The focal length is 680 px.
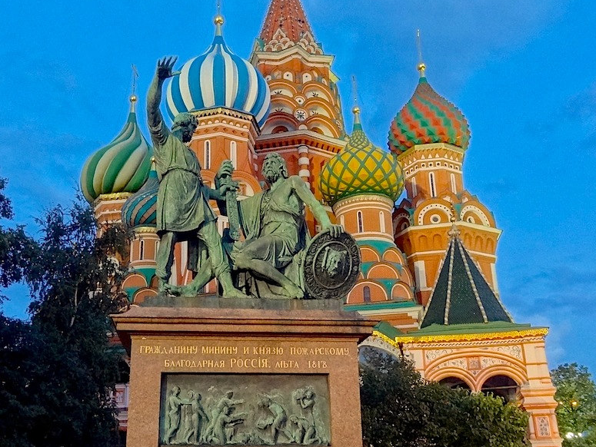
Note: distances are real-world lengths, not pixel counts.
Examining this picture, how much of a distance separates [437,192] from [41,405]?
30780mm

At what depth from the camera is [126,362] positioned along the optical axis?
23.3 metres

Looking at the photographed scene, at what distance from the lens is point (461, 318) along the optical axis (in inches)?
1088

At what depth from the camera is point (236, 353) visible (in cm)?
878

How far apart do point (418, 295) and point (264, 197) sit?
3029cm

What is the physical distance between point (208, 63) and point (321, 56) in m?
12.6

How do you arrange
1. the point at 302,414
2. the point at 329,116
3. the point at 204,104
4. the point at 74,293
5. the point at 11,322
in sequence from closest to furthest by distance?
the point at 302,414 < the point at 11,322 < the point at 74,293 < the point at 204,104 < the point at 329,116

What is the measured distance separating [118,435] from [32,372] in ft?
16.6

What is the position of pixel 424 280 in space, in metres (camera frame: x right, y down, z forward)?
(7.26, 3.30, 39.56)

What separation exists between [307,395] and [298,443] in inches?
24.2

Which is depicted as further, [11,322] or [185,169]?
[11,322]

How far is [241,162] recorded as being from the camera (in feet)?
117

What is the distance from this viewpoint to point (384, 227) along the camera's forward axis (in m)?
37.1

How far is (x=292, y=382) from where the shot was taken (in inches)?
349

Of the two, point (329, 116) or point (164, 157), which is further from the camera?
point (329, 116)

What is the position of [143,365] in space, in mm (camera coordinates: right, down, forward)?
(-1979, 1827, 8559)

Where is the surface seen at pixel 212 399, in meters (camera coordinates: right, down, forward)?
(-1.09, 2.26, 8.59)

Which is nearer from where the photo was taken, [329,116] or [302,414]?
[302,414]

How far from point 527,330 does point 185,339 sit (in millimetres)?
20011

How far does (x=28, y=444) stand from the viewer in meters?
15.3

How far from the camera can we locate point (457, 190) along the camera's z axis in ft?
141

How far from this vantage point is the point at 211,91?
119 ft

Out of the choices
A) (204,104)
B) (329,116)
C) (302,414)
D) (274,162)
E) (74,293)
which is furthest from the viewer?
(329,116)
